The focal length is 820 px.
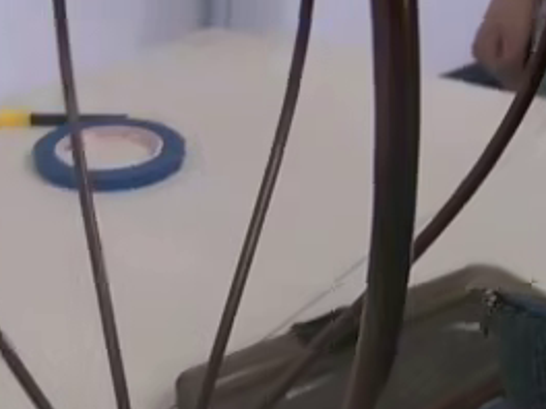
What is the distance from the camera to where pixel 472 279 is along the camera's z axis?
1.552ft

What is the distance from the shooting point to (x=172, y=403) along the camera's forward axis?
1.222 ft

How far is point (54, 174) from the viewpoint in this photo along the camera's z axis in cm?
57.7

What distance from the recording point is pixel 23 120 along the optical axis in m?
0.664

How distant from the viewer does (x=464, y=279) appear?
47.2 centimetres

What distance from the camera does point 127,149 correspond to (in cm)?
62.9

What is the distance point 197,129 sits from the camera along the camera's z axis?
0.684m

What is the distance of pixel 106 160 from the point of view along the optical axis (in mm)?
613

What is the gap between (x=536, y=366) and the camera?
3.72 inches
